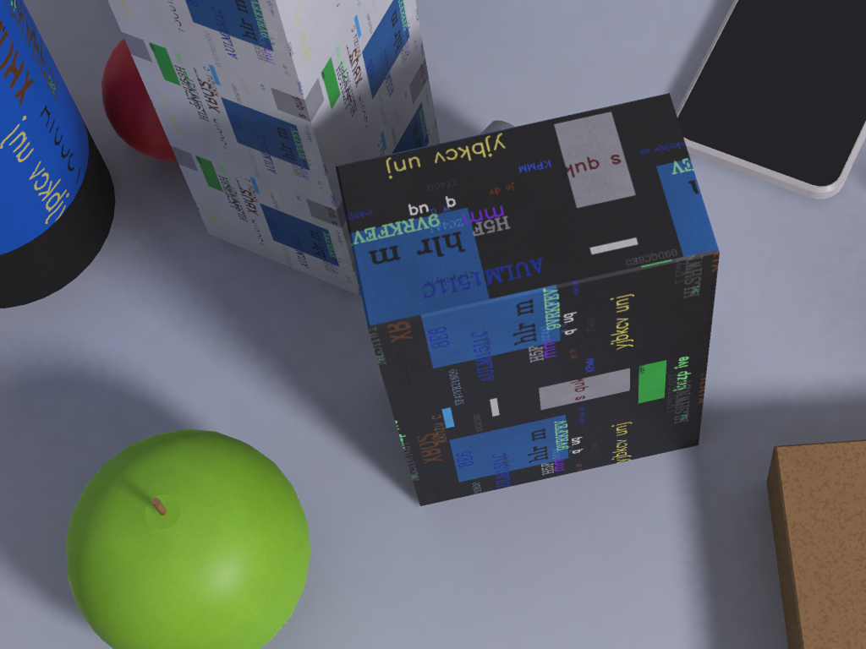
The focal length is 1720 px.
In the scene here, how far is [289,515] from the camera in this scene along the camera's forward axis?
1.906 ft

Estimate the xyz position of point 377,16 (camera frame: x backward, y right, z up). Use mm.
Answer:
(-585, -19, 105)

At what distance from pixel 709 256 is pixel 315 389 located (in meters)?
0.207

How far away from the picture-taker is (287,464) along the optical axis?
2.131 ft

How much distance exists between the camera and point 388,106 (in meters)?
0.626

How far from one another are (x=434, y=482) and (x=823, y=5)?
10.38 inches

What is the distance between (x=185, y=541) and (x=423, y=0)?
0.944 feet

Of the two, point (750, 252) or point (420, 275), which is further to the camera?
point (750, 252)

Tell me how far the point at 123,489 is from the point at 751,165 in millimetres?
279

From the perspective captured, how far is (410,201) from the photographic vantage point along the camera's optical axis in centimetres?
52.0

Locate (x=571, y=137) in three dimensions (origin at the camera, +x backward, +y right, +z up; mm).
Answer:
(-525, 42, 57)

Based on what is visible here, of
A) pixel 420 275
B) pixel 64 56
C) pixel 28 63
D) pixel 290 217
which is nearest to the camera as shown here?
pixel 420 275

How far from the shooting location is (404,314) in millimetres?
504

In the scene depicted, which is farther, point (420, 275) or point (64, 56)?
point (64, 56)

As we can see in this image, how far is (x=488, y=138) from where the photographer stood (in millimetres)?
528

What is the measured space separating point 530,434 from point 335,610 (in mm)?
99

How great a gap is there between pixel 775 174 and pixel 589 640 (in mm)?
201

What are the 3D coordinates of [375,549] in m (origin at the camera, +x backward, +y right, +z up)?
(-0.631, -0.021, -0.083)

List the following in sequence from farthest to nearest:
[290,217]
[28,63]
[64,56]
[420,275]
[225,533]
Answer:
[64,56] > [290,217] > [28,63] > [225,533] > [420,275]

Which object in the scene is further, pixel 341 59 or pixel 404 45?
pixel 404 45

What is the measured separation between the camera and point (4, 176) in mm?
620

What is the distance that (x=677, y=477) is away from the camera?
0.632 meters

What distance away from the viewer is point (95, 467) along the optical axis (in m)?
0.656
